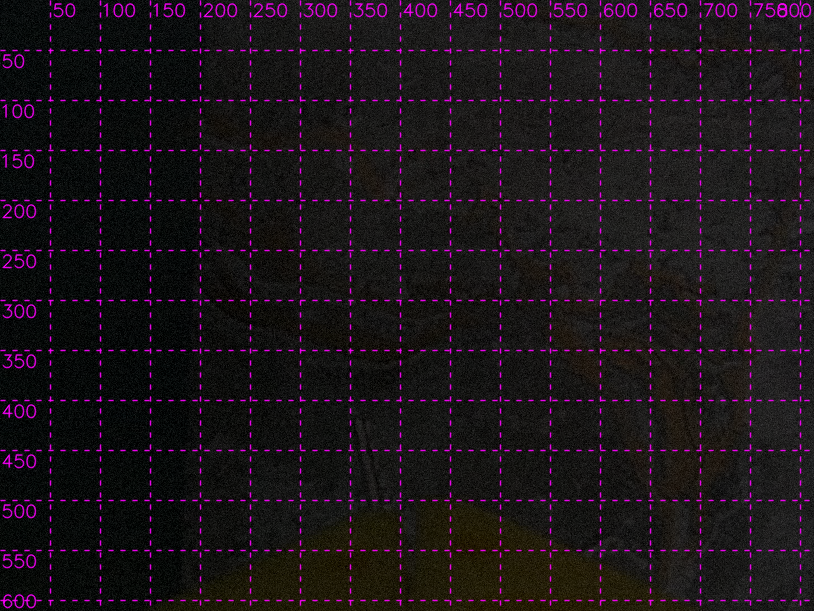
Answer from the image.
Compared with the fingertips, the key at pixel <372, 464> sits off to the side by 0.4cm left.
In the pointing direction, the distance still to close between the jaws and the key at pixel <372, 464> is 1.7cm.
